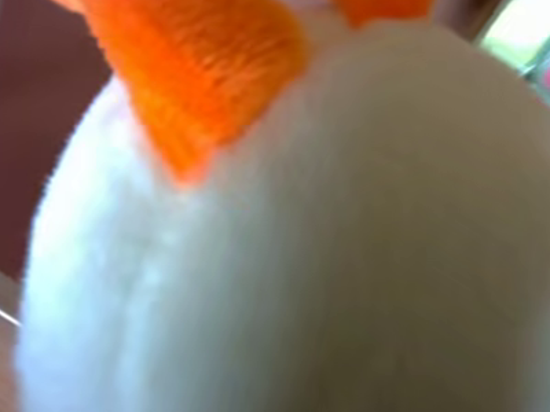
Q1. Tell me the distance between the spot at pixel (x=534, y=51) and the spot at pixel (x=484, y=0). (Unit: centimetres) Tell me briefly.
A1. 6.1 cm or so.

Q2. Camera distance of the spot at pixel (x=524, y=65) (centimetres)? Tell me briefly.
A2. Somewhere near 11.8 cm.

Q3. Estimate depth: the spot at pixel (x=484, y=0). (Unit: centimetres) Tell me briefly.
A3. Somewhere near 16.4 cm.

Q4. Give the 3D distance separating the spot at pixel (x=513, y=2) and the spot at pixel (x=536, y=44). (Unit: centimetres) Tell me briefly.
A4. Roughly 1.4 cm.

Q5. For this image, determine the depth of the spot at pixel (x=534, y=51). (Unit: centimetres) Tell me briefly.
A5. Maybe 11.6 cm.

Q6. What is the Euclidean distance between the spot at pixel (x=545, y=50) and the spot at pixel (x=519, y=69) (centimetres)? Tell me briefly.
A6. Looks like 0.8 cm.

